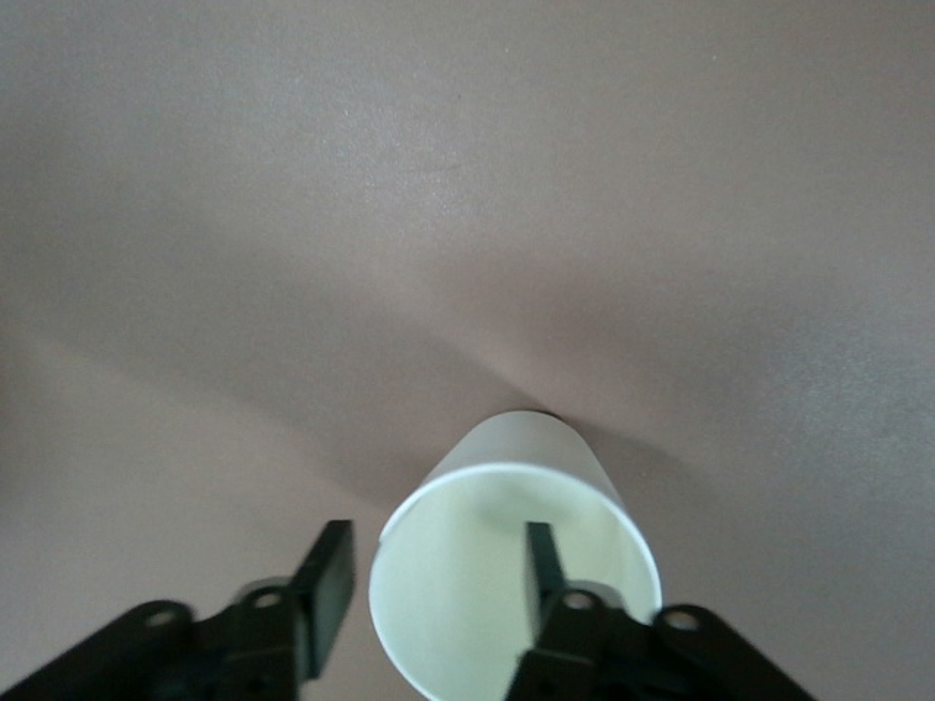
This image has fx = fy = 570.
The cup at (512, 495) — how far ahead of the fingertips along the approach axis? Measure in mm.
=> Still 65mm.
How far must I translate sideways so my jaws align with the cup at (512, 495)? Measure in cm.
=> For the cup at (512, 495): 3cm to the right.
